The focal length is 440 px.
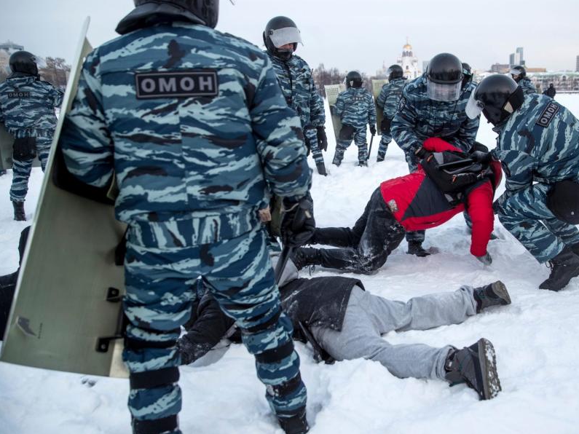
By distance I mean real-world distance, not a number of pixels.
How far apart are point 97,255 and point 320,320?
102 cm

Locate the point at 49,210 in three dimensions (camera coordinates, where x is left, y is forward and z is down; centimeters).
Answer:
(74, 141, -2)

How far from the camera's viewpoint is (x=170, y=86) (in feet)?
4.27

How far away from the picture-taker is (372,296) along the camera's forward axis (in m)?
2.28

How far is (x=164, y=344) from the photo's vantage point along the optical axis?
148 centimetres

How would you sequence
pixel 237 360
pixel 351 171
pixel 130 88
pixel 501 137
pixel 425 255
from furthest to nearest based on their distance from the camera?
pixel 351 171 > pixel 425 255 > pixel 501 137 > pixel 237 360 > pixel 130 88

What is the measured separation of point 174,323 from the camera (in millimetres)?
1451

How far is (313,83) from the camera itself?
510 cm

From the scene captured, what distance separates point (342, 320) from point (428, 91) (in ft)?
7.86

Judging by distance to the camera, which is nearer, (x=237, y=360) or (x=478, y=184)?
(x=237, y=360)

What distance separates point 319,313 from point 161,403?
0.86 meters

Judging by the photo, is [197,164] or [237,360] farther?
[237,360]

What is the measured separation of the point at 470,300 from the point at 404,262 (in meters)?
1.16

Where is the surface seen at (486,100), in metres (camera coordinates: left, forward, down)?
(-1.28, 2.81, -0.76)

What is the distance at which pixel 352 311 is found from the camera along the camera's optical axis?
2.10 m

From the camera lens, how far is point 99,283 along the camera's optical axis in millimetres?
1599

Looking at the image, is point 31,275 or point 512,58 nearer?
point 31,275

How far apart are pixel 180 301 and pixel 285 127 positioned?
25.7 inches

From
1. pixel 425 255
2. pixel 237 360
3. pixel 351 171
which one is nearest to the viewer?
pixel 237 360

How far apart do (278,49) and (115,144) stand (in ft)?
11.1

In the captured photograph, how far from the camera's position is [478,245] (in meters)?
2.86

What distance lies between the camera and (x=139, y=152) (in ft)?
4.36

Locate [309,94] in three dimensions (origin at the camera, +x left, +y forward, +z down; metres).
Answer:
(-0.23, 5.15, -1.43)
